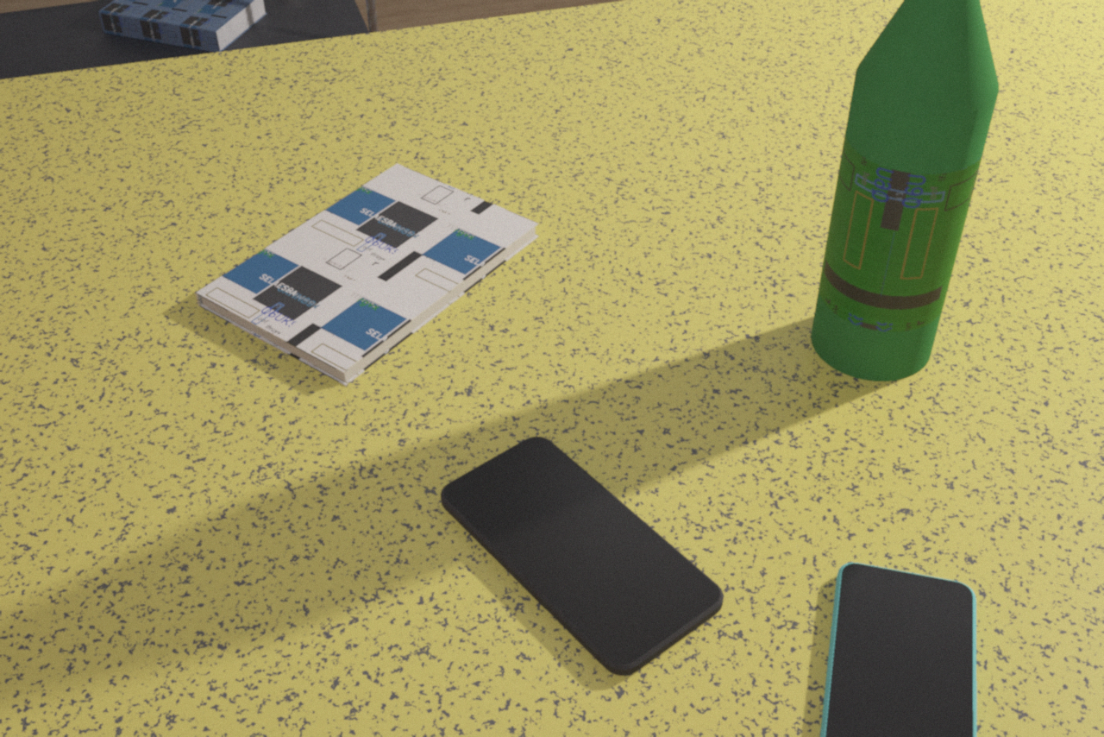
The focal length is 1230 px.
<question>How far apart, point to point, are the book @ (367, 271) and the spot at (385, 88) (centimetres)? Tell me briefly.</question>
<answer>My estimate is 27.6 cm.</answer>
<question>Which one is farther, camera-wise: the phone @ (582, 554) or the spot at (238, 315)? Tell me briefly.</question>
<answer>The spot at (238, 315), it's more distant.</answer>
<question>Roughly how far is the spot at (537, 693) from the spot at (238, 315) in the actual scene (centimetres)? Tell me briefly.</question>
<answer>The distance is about 34.1 cm.</answer>
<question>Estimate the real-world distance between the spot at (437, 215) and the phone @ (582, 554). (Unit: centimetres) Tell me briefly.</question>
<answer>approx 32.7 cm</answer>
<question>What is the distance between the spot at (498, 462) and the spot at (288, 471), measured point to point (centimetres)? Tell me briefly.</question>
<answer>approx 12.2 cm</answer>
